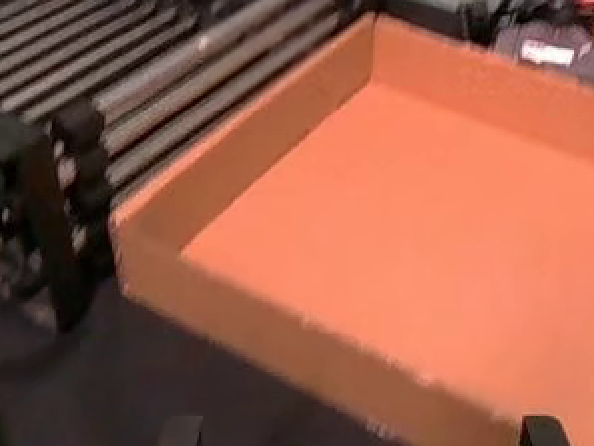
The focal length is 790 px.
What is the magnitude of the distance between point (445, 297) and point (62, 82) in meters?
0.233

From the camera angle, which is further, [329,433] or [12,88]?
[12,88]

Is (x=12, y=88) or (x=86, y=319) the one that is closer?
(x=86, y=319)

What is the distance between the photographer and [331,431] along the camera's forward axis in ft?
0.888

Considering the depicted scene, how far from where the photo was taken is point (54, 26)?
460mm

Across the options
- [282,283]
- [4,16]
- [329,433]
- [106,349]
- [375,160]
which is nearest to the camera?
[329,433]

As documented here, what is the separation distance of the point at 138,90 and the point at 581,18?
25.4 centimetres

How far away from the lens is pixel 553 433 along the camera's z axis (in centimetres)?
17.2

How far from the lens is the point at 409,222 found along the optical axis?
350 millimetres

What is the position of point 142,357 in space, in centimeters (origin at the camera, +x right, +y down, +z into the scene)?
(-5.7, 5.0, 29.4)

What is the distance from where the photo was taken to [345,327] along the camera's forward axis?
0.305 m

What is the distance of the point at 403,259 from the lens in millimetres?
333

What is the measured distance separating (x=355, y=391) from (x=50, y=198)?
12.0 centimetres

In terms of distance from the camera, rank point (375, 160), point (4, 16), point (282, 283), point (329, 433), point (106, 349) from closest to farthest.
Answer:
point (329, 433) → point (106, 349) → point (282, 283) → point (375, 160) → point (4, 16)

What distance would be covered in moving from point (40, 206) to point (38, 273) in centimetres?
3.3

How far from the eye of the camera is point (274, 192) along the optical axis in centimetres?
36.4

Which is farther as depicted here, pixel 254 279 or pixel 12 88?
pixel 12 88

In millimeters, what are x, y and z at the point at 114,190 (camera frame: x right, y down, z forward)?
(-68, -12, 299)

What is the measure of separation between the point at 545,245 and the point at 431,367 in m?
0.089

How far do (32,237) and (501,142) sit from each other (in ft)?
0.776

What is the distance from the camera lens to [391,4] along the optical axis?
51.7 cm

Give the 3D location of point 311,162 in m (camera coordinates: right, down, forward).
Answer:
(0.007, -0.030, 0.382)

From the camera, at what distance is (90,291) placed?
317mm
